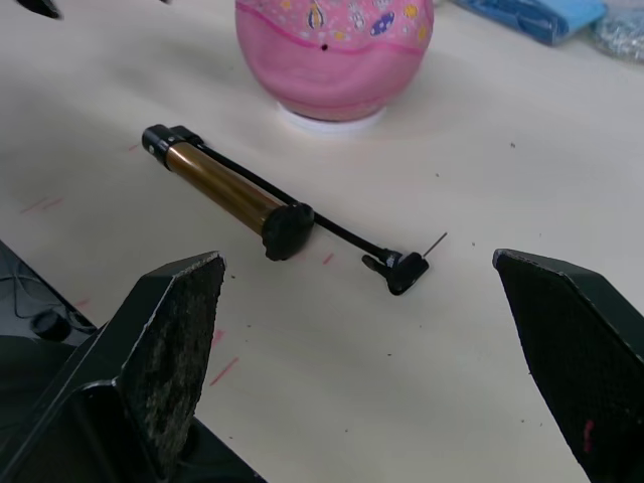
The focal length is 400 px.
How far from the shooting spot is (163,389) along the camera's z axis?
65 mm

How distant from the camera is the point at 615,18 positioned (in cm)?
52.1

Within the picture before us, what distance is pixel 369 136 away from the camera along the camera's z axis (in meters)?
0.384

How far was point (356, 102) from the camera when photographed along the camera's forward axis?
0.339m

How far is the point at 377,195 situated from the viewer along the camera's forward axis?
0.330m

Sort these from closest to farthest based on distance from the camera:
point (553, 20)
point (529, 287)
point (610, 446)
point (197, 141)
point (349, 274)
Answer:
point (610, 446) → point (529, 287) → point (349, 274) → point (197, 141) → point (553, 20)

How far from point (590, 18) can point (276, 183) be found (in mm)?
482

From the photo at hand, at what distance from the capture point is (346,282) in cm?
27.6

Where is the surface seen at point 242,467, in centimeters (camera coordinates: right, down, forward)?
(-4.2, 12.3, 20.7)

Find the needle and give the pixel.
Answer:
[435,245]

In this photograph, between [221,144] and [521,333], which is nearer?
[521,333]

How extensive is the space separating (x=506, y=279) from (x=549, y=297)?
19 mm

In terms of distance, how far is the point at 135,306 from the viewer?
0.065m

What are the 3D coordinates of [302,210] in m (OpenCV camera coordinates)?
(-0.014, -0.018, 0.277)

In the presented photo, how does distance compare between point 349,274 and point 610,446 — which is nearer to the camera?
point 610,446

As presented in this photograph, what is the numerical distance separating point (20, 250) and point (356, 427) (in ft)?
0.904

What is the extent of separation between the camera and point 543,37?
0.521 meters

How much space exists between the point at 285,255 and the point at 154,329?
0.216 metres
